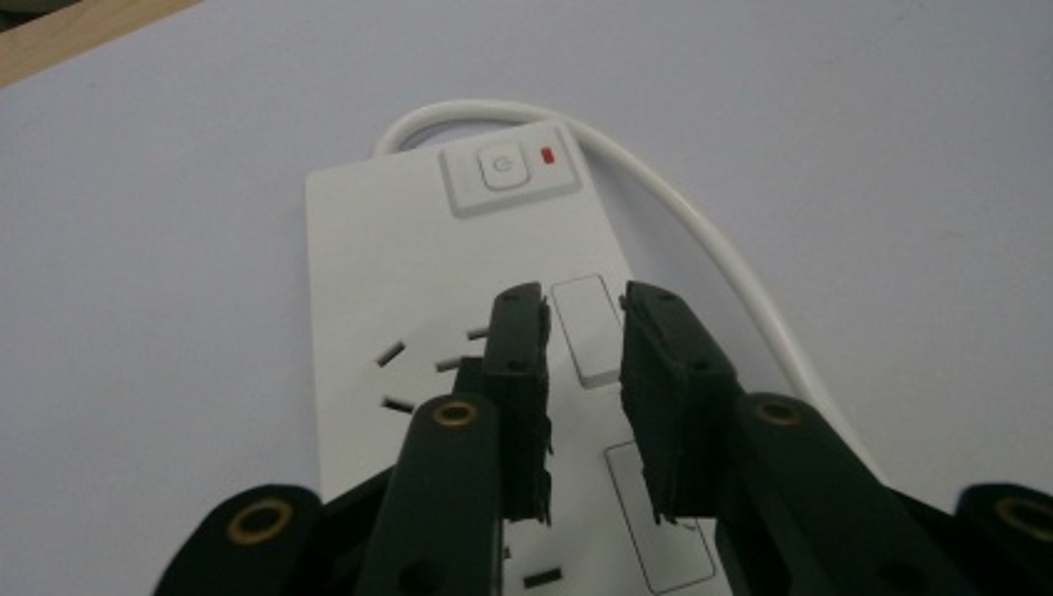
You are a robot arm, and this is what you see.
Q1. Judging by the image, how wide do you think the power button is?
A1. ~13 millimetres.

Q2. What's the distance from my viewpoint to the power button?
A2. ~160 millimetres.

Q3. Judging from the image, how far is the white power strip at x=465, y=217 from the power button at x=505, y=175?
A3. ~18 millimetres.

